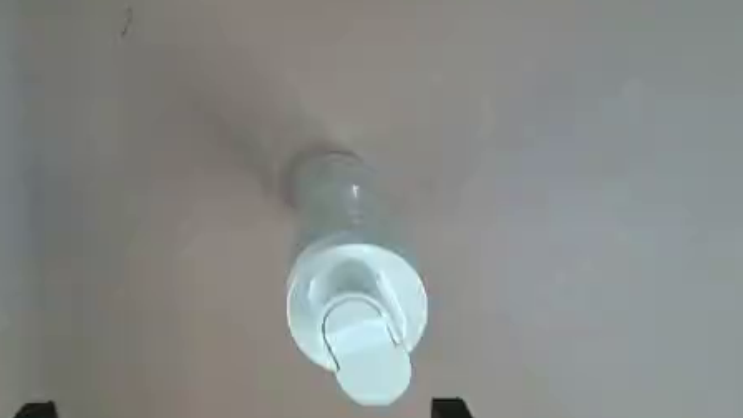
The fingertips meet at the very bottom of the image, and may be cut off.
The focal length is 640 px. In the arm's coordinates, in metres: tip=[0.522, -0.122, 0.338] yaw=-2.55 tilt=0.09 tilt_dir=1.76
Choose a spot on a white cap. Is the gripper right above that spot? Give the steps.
White cap: at (355, 294)
Where the gripper would land: (291, 165)
Gap right in the picture ≈ 0.032 m
Gap up in the picture ≈ -0.007 m
Picture right, in the arm's axes = (cos(yaw), sin(yaw)) = (cos(-2.55), sin(-2.55)) = (-0.830, -0.558)
Picture up, in the arm's axes = (-sin(yaw), cos(yaw)) = (0.558, -0.830)
Move = gap right * picture right + gap up * picture up = 0.032 * (-0.830, -0.558) + (-0.007) * (0.558, -0.830) = (-0.030, -0.012) m
New position = tip + move = (0.522, -0.122) + (-0.030, -0.012) = (0.492, -0.134) m
Distance to move = sqrt((-0.030)^2 + (-0.012)^2) = 0.032 m
Lined up (within 0.02 m)? 0.032 >= 0.02, so no
